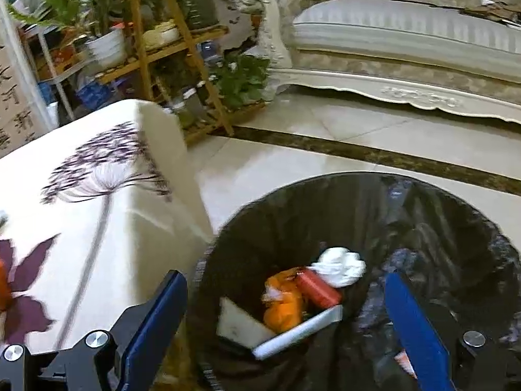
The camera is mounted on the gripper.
the white wad width: 45 millimeters
foreground pick, the cream sofa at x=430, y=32 vs the black-lined trash bin: The black-lined trash bin
more distant: the white wad or the wooden plant stand: The wooden plant stand
